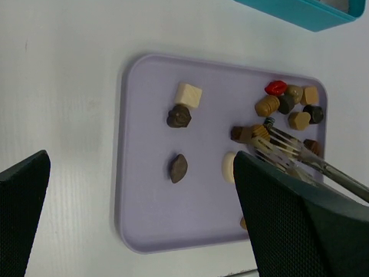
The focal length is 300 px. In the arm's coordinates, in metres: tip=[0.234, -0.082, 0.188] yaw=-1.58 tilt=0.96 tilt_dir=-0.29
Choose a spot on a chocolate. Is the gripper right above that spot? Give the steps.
Chocolate: pixel (266, 105)
Going straight down, the gripper lands at: (80, 145)
Offset right in the picture ≈ 0.234 m
Offset up in the picture ≈ 0.049 m
Picture right, in the arm's axes = (cos(yaw), sin(yaw)) = (cos(-1.58), sin(-1.58)) = (-0.009, -1.000)
Picture up, in the arm's axes = (-sin(yaw), cos(yaw)) = (1.000, -0.009)
Move = offset right × picture right + offset up × picture up = 0.234 × (-0.009, -1.000) + 0.049 × (1.000, -0.009) = (0.047, -0.234) m
Goal = tip + move = (0.234, -0.082) + (0.047, -0.234) = (0.281, -0.316) m
Length of the move = √(0.047² + (-0.234)²) = 0.239 m
Lined up (within 0.02 m)? 0.239 ≥ 0.02, so no
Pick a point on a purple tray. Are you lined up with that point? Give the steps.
Purple tray: pixel (148, 198)
Going straight down, the gripper lands at: (80, 145)
Offset right in the picture ≈ 0.077 m
Offset up in the picture ≈ -0.060 m
Picture right, in the arm's axes = (cos(yaw), sin(yaw)) = (cos(-1.58), sin(-1.58)) = (-0.009, -1.000)
Picture up, in the arm's axes = (-sin(yaw), cos(yaw)) = (1.000, -0.009)
Move = offset right × picture right + offset up × picture up = 0.077 × (-0.009, -1.000) + (-0.060) × (1.000, -0.009) = (-0.061, -0.076) m
Goal = tip + move = (0.234, -0.082) + (-0.061, -0.076) = (0.173, -0.158) m
Length of the move = √((-0.061)² + (-0.076)²) = 0.097 m
Lined up (within 0.02 m)? 0.097 ≥ 0.02, so no
